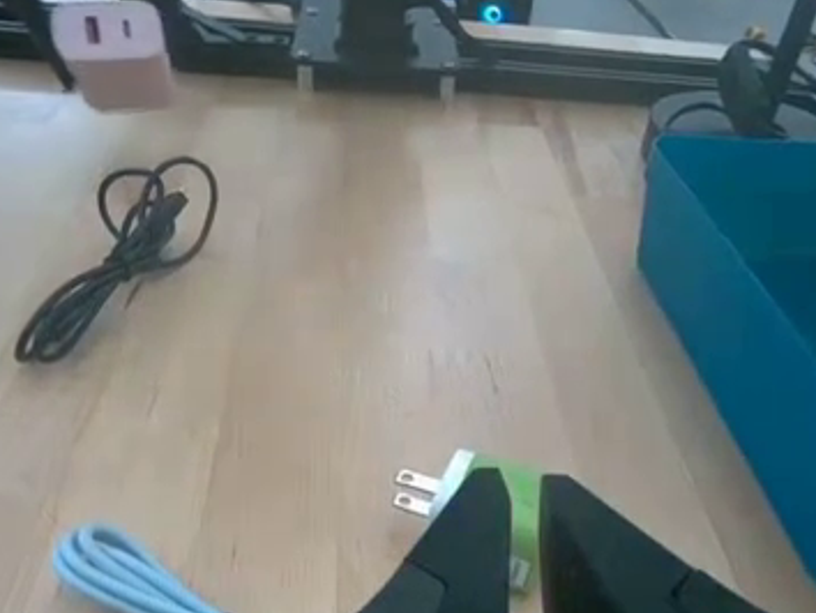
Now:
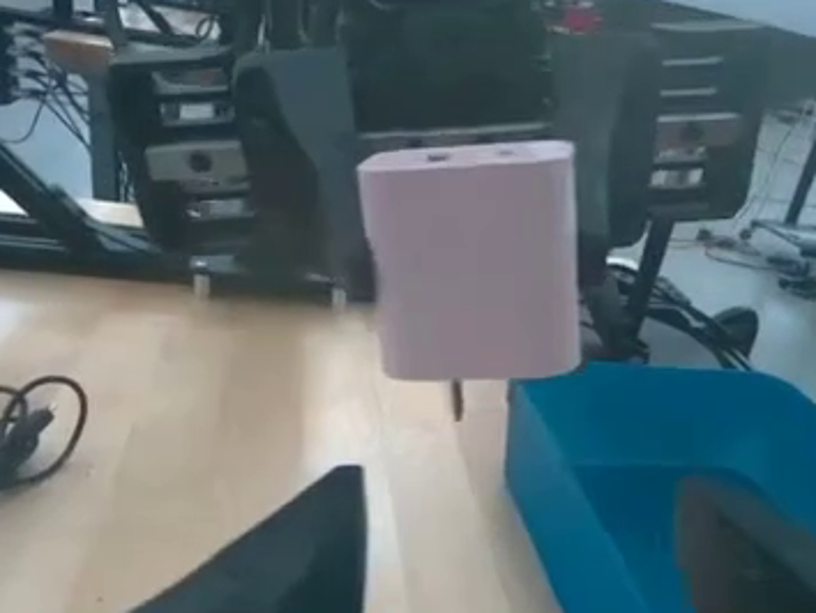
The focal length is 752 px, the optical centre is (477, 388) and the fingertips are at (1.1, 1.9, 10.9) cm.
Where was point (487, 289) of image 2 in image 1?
out of view
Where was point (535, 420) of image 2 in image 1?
[682, 191]
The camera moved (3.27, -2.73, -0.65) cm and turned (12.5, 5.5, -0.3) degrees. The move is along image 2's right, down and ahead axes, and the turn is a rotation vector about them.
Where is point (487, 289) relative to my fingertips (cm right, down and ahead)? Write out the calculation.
Match in image 1: out of view, so can't triangulate
Estimated depth: about 14.6 cm
Right of the camera = (x - centre x) * depth / focal length = (487 - 477) * 14.6 / 752 = 0.2 cm
Down from the camera = (y - centre y) * depth / focal length = (289 - 388) * 14.6 / 752 = -1.9 cm
Offset = (right, down, depth) - fingertips = (0.2, -1.9, 14.6) - (1.1, 1.9, 10.9) = (-0.9, -3.8, 3.7) cm
Would closing now pinch that exact spot? no
